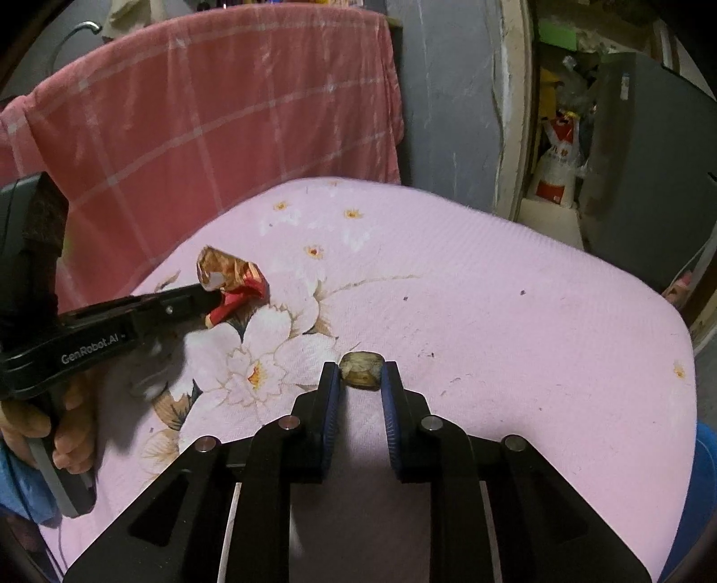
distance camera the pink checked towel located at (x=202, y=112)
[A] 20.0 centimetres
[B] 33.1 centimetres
A

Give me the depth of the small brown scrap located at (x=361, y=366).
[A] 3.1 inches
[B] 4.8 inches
B

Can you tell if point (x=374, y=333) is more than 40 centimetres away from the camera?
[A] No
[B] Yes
A

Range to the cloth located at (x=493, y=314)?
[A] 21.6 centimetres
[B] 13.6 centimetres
B

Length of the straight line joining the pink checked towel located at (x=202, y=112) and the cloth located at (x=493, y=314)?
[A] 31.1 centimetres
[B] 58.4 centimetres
A

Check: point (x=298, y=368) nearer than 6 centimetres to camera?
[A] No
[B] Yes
A

